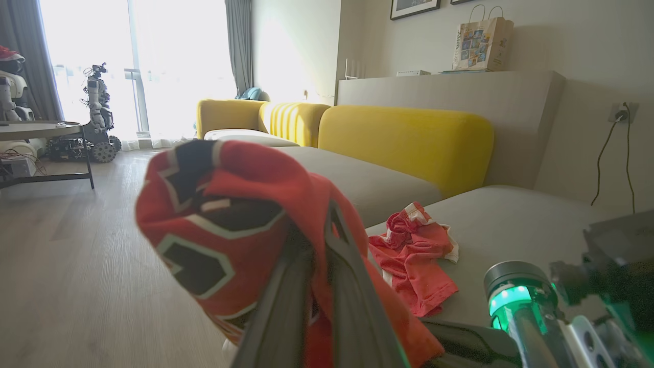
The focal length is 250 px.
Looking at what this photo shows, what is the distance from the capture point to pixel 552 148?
1292 millimetres

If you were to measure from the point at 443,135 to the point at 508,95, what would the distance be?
39.0 centimetres

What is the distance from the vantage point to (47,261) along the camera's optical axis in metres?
1.019

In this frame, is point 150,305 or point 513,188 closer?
point 150,305

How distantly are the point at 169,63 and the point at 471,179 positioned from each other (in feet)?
12.869

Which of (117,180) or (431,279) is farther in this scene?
(117,180)

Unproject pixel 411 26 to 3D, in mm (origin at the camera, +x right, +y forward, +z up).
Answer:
(707, 2030, 1236)

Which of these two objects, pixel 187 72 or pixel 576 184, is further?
pixel 187 72

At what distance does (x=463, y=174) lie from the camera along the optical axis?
1.211 m

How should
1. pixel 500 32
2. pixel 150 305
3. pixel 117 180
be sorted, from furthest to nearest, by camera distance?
pixel 117 180 → pixel 500 32 → pixel 150 305

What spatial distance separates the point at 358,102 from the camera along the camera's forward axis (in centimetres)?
214.2

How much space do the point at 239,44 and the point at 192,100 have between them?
113.9 centimetres

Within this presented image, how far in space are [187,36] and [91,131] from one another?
181.7 cm

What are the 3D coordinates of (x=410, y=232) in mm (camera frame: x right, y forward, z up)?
(190, 559, -126)

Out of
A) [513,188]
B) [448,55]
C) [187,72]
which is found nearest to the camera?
[513,188]

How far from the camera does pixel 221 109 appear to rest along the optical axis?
112.91 inches

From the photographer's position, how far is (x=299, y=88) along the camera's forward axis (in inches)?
115.44

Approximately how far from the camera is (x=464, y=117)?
1191 mm

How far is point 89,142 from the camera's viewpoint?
257.2 cm

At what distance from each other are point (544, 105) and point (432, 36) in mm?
1083

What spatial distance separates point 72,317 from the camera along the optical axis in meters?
0.763

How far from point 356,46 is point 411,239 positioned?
239.6 cm

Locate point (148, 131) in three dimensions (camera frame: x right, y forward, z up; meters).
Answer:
(-2.433, 3.411, 0.629)
